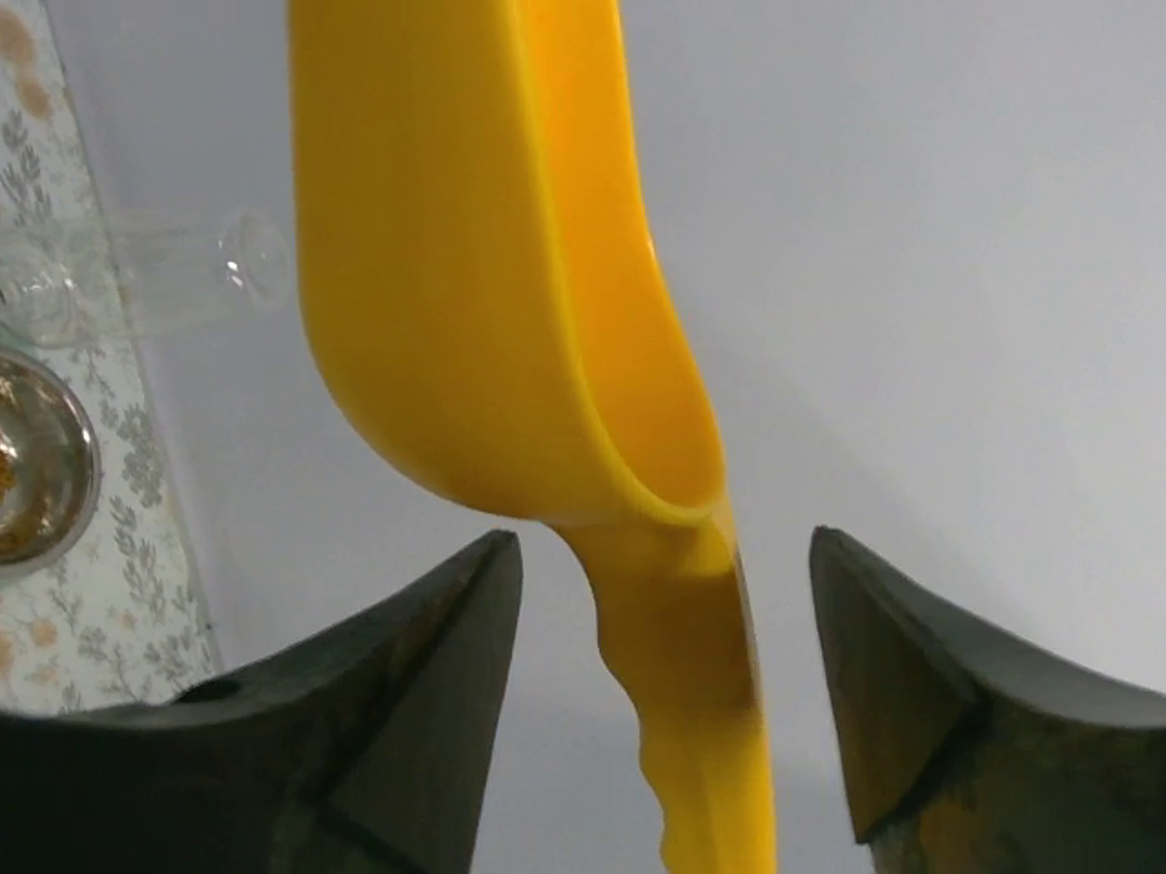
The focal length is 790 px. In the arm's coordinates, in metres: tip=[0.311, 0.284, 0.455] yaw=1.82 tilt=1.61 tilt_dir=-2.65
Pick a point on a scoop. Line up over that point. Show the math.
Scoop: pixel (501, 350)
Going straight down, the gripper lands: left of the image
Error right in the image ≈ -0.066 m, ignoring height (the point only appears right of the landing spot because of the viewpoint)
Error up in the image ≈ -0.042 m
Image right, in the arm's axes = (cos(yaw), sin(yaw)) = (cos(1.82), sin(1.82)) = (-0.247, 0.969)
Image up, in the arm's axes = (-sin(yaw), cos(yaw)) = (-0.969, -0.247)
Move = error right × image right + error up × image up = -0.066 × (-0.247, 0.969) + (-0.042) × (-0.969, -0.247) = (0.057, -0.054) m
New position = tip + move = (0.311, 0.284) + (0.057, -0.054) = (0.368, 0.230) m
Length of the move = √(0.057² + (-0.054)²) = 0.079 m
Lined up before the move (within 0.02 m)? 0.079 ≥ 0.02, so no
